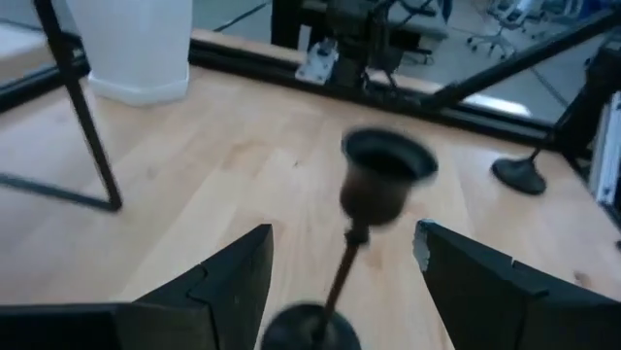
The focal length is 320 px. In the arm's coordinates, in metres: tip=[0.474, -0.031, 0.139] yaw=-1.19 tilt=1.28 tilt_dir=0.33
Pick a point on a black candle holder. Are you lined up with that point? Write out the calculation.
Black candle holder: at (391, 163)
Going straight down, the gripper lands at: (342, 233)
Offset right in the picture: about 0.013 m
Offset up in the picture: about 0.014 m
Picture right, in the arm's axes = (cos(yaw), sin(yaw)) = (cos(-1.19), sin(-1.19)) = (0.372, -0.928)
Picture up, in the arm's axes = (-sin(yaw), cos(yaw)) = (0.928, 0.372)
Move = offset right * picture right + offset up * picture up = 0.013 * (0.372, -0.928) + 0.014 * (0.928, 0.372) = (0.018, -0.007) m
New position = tip + move = (0.474, -0.031) + (0.018, -0.007) = (0.492, -0.038) m
Length of the move = sqrt(0.018^2 + (-0.007)^2) = 0.019 m
Lined up (within 0.02 m)? 0.019 < 0.02, so yes
